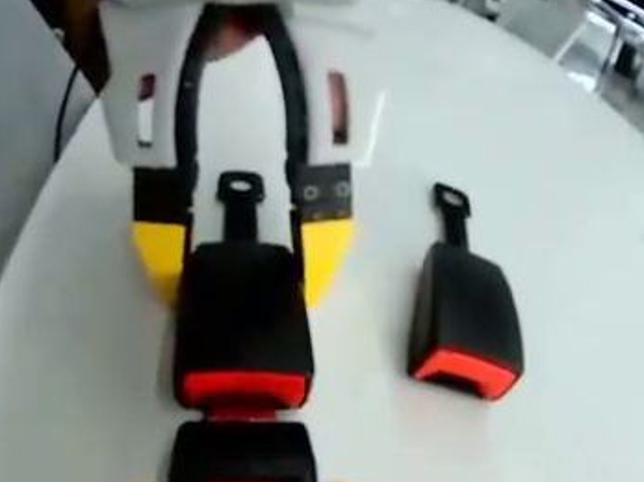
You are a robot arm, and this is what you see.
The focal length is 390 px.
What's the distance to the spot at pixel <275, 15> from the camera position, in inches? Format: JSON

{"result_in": 4.7}

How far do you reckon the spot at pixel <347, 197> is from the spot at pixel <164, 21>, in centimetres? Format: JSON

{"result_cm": 9.1}

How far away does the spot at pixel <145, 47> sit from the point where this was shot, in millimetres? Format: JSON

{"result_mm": 110}

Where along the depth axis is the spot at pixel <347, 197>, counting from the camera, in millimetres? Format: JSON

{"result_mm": 152}

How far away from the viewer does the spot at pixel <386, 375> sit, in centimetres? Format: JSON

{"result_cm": 16.9}

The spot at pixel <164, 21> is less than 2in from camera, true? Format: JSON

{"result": false}

